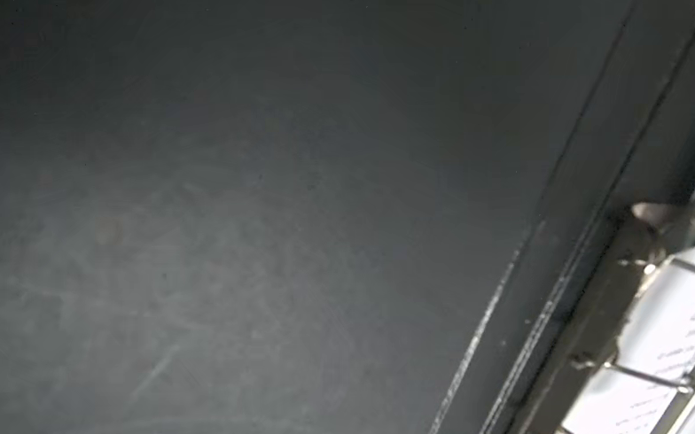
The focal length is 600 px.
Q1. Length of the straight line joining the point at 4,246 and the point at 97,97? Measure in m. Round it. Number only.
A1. 0.02

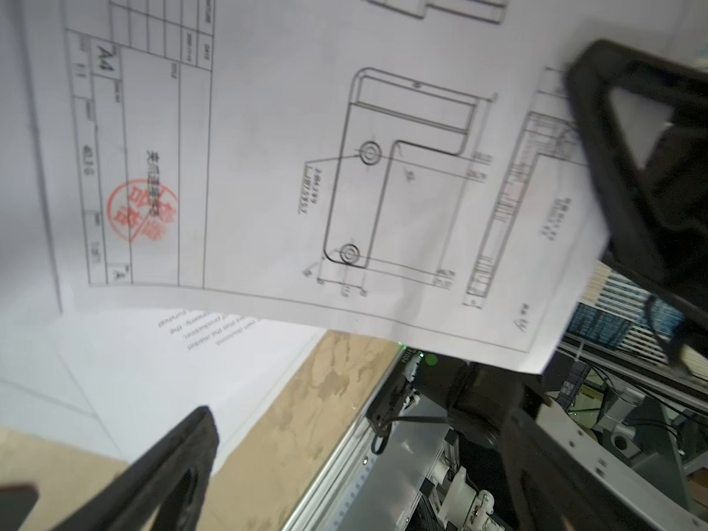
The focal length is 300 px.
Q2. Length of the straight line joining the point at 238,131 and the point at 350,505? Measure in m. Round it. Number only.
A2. 0.41

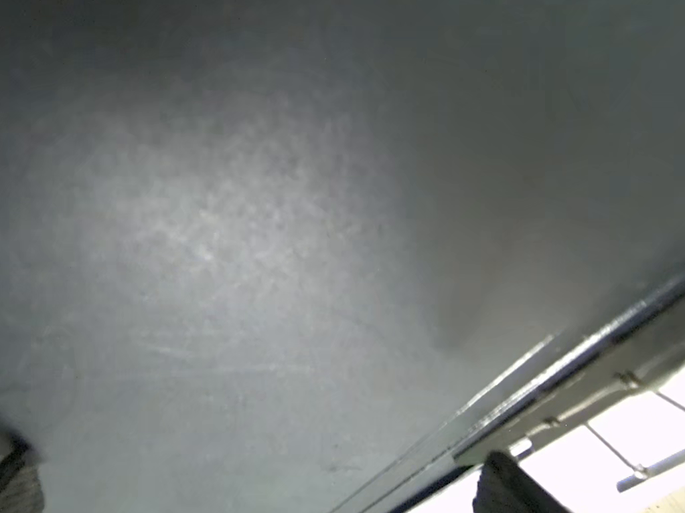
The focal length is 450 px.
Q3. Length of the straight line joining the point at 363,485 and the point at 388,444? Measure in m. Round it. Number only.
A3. 0.04

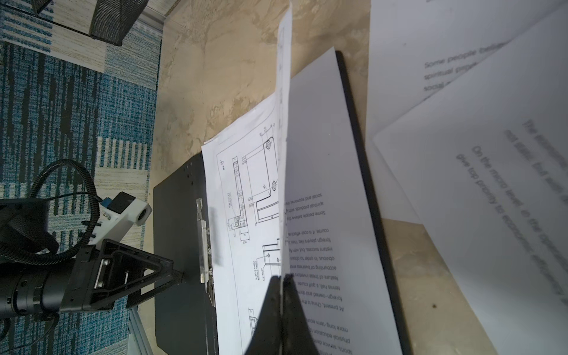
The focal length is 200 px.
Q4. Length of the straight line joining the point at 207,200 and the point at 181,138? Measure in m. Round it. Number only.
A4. 0.15

